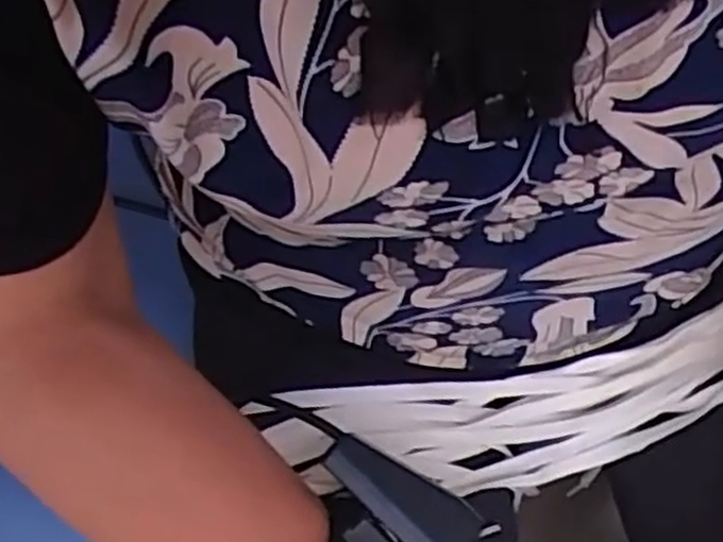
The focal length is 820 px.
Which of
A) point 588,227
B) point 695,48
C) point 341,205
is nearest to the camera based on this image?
point 695,48

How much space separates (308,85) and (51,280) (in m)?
0.111

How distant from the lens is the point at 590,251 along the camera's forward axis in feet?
1.133

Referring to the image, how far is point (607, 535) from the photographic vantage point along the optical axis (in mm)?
692

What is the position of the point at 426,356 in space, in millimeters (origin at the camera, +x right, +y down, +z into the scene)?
(31, 41, 391)

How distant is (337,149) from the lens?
27.4cm

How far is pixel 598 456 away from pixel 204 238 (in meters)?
0.227

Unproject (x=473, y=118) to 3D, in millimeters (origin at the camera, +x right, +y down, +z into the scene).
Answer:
(39, -53, 282)

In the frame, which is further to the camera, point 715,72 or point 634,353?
point 634,353

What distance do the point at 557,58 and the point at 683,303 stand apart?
18.2 cm

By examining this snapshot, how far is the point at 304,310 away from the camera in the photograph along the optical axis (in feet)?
1.274

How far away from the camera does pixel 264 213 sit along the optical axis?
12.30 inches

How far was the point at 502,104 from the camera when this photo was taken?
275mm

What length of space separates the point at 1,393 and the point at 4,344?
0.018 metres

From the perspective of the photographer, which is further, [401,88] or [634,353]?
[634,353]

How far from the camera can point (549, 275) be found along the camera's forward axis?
1.148ft

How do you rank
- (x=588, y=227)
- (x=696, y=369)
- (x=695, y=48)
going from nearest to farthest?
(x=695, y=48), (x=588, y=227), (x=696, y=369)

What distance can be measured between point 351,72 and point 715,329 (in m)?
0.241

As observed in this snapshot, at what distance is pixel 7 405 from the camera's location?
283 millimetres

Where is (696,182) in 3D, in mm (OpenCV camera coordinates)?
(142, -37, 341)

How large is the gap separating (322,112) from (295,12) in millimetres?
35

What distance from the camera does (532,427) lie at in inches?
16.28
